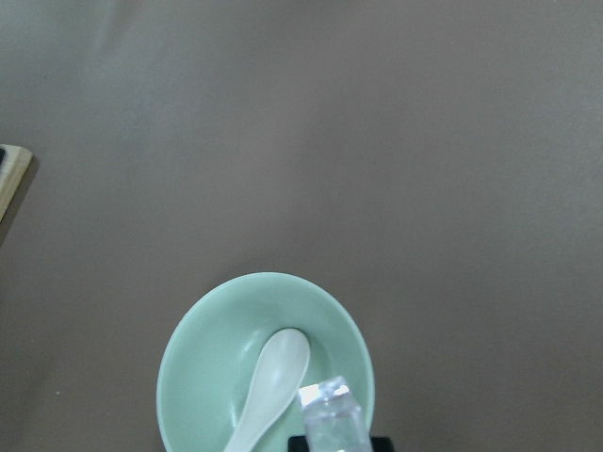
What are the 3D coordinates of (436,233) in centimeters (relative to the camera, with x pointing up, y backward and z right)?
(-0.6, -31.2, 9.6)

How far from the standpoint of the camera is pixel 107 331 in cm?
36.2

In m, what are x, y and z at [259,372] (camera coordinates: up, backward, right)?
(-0.102, -0.301, -0.030)

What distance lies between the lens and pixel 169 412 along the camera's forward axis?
0.882 feet

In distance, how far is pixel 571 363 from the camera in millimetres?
261

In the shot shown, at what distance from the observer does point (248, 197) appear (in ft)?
1.211

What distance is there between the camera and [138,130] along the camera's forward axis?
43.5cm

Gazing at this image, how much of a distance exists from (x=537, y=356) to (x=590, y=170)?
0.434 feet

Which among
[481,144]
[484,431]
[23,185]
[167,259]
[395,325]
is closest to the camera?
[484,431]

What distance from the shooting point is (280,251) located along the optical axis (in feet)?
1.123

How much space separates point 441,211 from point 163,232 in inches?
9.16

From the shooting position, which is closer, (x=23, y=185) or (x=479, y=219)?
(x=479, y=219)

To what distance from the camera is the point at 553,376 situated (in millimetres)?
261

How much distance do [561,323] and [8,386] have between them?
0.431 metres

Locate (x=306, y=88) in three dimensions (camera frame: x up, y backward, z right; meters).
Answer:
(0.122, -0.392, 0.004)

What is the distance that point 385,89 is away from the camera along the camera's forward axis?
367 millimetres

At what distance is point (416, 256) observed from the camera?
31.0cm

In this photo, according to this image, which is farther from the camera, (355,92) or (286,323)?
(355,92)

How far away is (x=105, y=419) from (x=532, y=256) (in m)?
0.334

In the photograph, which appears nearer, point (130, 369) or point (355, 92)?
point (130, 369)

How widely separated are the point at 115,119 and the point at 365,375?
1.194 ft

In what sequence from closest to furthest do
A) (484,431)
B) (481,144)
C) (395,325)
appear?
(484,431) < (395,325) < (481,144)

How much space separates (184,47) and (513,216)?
0.361 m
